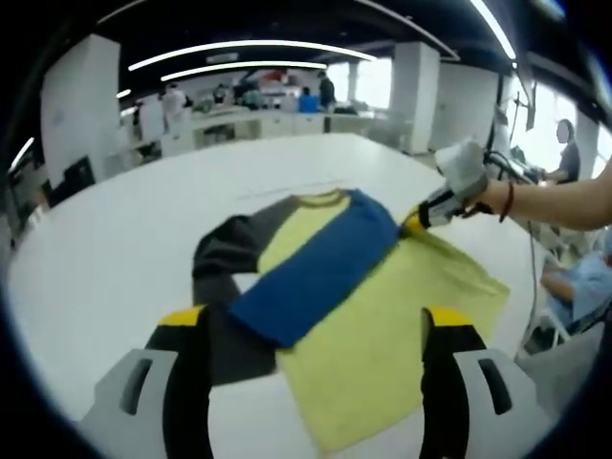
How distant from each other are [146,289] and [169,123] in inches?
86.40

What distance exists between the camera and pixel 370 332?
0.207m

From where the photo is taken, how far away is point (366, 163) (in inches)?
26.93

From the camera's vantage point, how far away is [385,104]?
4.195 meters

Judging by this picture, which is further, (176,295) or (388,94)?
(388,94)

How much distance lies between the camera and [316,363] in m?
0.176

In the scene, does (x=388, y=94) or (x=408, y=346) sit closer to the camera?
(x=408, y=346)

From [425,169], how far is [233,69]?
6180 millimetres

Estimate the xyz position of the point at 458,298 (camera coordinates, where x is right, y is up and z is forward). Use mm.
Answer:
(219, -112, 235)

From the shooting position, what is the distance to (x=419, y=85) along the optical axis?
309.7cm

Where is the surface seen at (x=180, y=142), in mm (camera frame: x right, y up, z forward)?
(-1410, 877, 1686)

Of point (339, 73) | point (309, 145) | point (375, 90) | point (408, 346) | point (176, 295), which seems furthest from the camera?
point (339, 73)

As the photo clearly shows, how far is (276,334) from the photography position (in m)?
0.199

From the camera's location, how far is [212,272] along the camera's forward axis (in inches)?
10.15

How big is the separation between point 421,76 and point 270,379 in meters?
4.919

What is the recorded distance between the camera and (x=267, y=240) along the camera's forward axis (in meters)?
0.328

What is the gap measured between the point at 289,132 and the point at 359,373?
2.450 m
